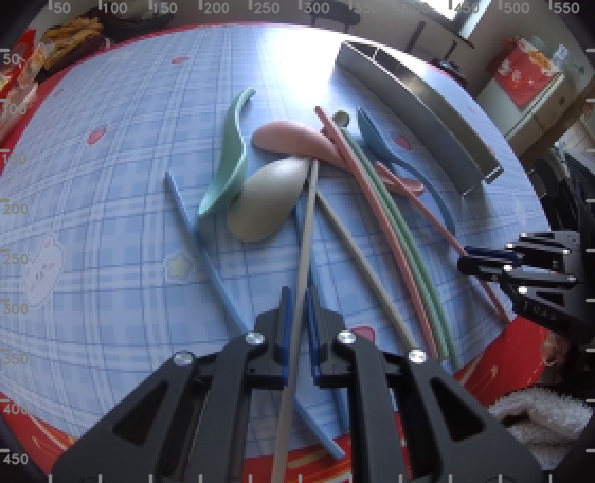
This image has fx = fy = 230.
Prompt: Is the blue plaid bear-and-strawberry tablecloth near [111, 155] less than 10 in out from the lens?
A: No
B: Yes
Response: B

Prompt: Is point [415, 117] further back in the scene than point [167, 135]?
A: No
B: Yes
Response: B

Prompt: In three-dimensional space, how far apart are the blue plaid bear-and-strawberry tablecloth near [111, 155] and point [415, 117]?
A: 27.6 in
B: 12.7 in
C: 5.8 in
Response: B

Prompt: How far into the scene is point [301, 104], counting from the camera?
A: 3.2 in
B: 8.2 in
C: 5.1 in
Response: B

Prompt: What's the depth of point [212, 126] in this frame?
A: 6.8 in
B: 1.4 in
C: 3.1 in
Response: A

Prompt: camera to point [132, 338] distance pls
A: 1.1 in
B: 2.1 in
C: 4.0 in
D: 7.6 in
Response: C

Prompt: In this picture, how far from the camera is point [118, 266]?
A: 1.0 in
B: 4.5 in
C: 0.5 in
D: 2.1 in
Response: B

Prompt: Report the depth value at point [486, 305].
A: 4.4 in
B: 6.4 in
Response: B

